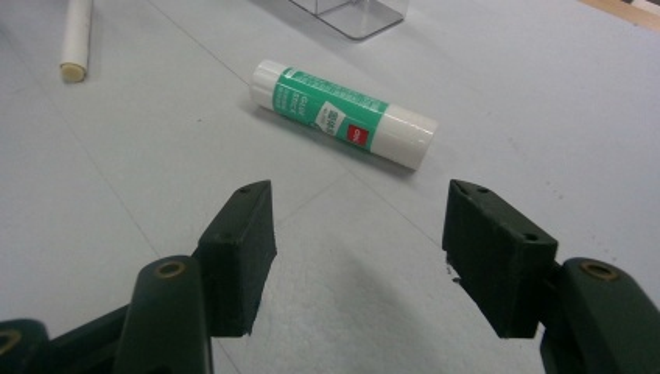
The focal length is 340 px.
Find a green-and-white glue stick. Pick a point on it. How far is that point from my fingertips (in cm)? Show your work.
Where the fingertips would meet: at (356, 206), depth ≈ 11.2 cm
Green-and-white glue stick: at (343, 116), depth ≈ 16.4 cm
Ahead = object depth - fingertip depth = 16.4 - 11.2 = 5.2 cm
Right of the fingertips ≈ -0.2 cm
Down from the fingertips ≈ -4.0 cm
Distance = √(ahead² + right² + down²) = √(5.2² + (-0.2)² + (-4.0)²) = 6.6 cm
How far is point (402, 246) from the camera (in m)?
0.149
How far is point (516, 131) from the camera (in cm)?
19.7
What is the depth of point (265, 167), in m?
0.169
